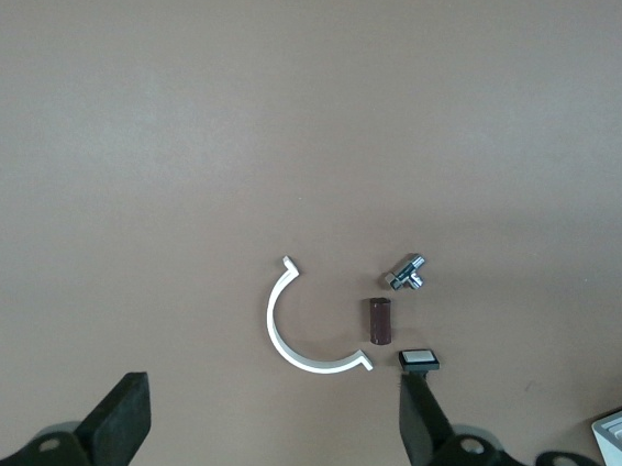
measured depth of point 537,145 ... 59 cm
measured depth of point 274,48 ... 56 cm
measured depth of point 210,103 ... 57 cm
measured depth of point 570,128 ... 59 cm
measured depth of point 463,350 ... 63 cm
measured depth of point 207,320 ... 61 cm
